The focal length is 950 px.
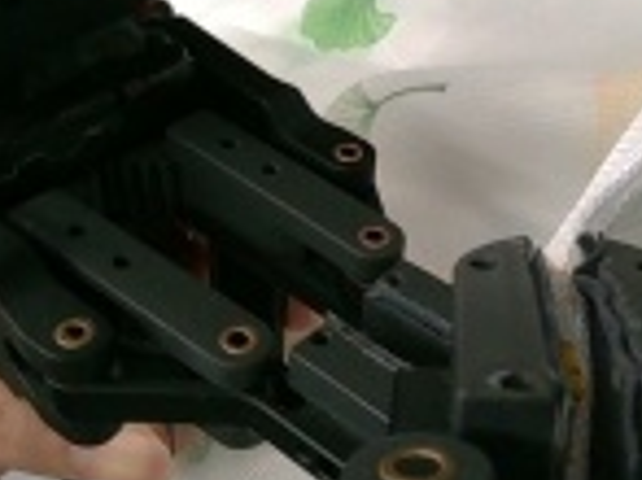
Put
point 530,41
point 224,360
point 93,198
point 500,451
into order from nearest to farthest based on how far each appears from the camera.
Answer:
1. point 500,451
2. point 224,360
3. point 93,198
4. point 530,41

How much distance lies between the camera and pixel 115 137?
20.0cm

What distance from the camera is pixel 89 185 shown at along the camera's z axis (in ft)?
0.641

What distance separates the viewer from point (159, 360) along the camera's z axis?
0.557 ft

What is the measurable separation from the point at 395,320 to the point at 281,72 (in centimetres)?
17.6

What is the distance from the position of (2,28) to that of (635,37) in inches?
5.71

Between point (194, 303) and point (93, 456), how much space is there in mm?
60

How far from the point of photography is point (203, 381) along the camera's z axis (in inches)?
6.54

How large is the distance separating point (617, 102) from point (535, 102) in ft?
0.086

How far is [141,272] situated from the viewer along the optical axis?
0.564ft

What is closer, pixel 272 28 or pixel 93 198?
pixel 93 198

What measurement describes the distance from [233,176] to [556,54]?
0.340ft

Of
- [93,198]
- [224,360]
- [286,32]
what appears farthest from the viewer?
[286,32]

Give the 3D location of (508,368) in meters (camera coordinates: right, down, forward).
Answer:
(0.016, 0.011, 0.081)

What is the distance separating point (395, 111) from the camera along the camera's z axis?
11.09 inches

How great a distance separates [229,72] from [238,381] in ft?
0.260

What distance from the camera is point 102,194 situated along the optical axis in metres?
0.198

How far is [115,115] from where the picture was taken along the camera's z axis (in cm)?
20.0

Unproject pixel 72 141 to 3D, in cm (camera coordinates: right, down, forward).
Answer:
(-4.7, -1.9, 19.3)

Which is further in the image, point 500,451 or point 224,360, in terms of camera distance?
point 224,360

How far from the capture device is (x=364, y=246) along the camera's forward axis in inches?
7.02

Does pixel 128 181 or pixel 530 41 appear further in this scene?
pixel 530 41

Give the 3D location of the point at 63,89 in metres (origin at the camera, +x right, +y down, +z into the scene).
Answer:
(-0.050, -0.030, 0.199)
